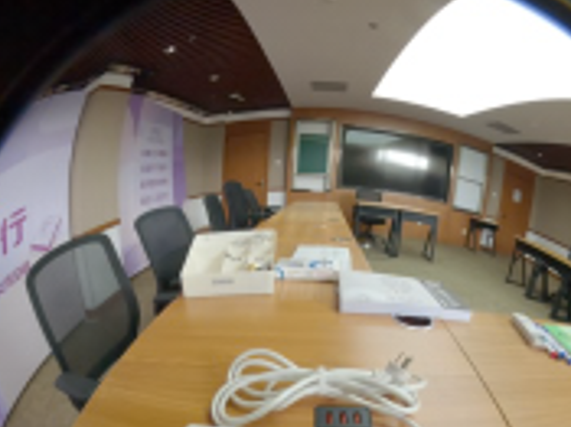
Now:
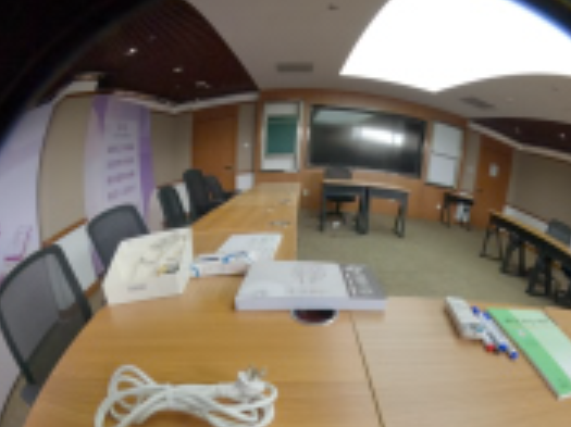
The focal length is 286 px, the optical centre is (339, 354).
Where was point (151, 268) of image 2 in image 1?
[238, 264]
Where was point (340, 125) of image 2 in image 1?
[370, 147]
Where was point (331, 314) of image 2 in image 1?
[427, 321]
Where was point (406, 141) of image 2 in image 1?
[432, 165]
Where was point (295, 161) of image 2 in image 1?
[325, 181]
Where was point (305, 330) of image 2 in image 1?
[410, 333]
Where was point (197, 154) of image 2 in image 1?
[228, 168]
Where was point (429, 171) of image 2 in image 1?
[455, 196]
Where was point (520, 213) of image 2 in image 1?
[543, 239]
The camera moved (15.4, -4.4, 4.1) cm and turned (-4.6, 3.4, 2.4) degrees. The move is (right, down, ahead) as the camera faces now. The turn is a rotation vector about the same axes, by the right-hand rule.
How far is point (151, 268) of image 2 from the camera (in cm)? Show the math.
Match in image 1: (238, 264)
Lens distortion: too large to triangulate
Depth ≈ 52.3 cm
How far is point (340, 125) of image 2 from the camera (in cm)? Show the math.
Match in image 1: (370, 147)
Lens distortion: too large to triangulate
Depth ≈ 400.3 cm
